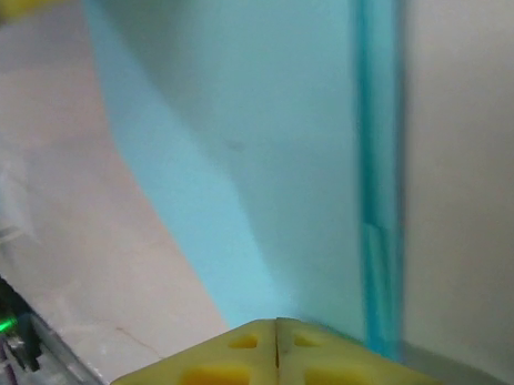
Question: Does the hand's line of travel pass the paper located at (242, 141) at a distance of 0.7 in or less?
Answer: no

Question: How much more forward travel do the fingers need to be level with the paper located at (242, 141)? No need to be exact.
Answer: 2 cm

